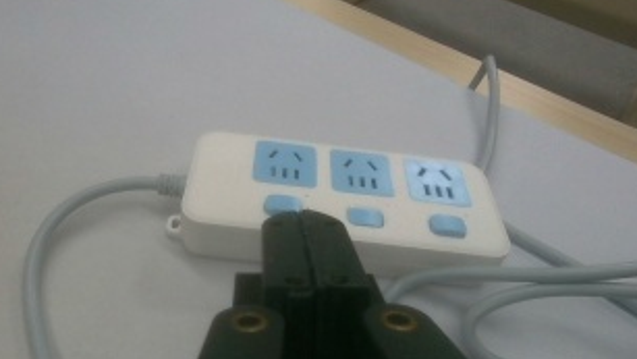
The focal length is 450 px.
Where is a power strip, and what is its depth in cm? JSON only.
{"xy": [413, 206], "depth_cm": 23.5}
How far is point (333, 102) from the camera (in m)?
0.342
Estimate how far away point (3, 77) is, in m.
0.324
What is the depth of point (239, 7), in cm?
43.0
